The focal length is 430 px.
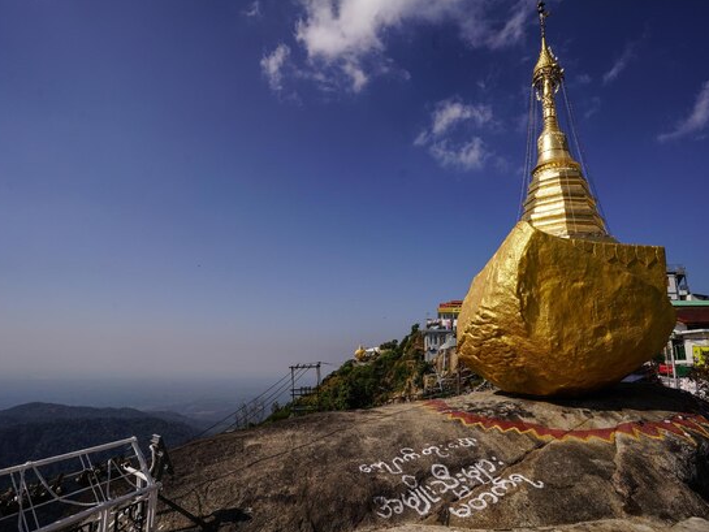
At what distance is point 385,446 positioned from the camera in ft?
26.6

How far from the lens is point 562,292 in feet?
30.3

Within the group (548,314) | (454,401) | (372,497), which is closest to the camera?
(372,497)

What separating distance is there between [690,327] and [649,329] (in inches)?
1077

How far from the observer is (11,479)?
568 cm

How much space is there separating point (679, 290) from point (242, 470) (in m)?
56.9

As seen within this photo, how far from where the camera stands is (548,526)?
630cm

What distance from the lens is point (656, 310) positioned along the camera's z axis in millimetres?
9543

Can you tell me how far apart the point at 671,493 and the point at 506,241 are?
18.6ft

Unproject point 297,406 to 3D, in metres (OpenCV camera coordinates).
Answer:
(-4.58, 11.37, 34.94)

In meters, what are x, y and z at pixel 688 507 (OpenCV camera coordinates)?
(5.59, 4.05, 6.96)

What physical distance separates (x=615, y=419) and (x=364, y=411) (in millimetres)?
5636

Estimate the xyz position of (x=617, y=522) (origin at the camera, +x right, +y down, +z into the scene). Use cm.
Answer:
(402, 392, 640)

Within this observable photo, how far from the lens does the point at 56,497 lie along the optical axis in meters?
5.80

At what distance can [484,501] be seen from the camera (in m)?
6.75

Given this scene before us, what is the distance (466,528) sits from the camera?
20.3 feet

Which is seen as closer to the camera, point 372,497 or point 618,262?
point 372,497

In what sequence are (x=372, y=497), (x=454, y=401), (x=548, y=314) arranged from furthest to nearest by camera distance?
(x=454, y=401) > (x=548, y=314) > (x=372, y=497)

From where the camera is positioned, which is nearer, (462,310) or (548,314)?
(548,314)

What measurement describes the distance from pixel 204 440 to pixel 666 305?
10797 mm

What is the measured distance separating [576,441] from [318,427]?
5203 mm

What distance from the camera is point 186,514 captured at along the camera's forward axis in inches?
253
